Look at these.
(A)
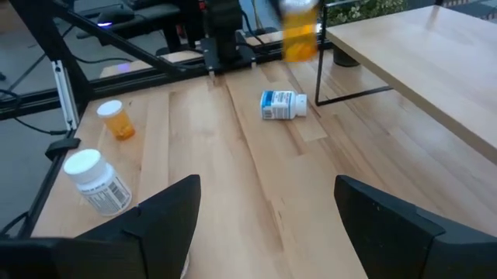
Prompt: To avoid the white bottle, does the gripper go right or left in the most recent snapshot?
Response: right

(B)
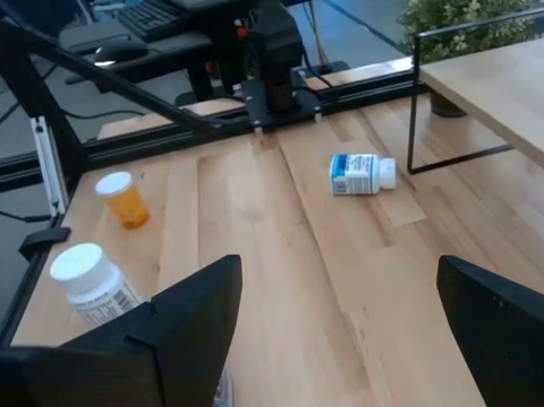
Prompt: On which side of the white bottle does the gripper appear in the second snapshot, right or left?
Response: left

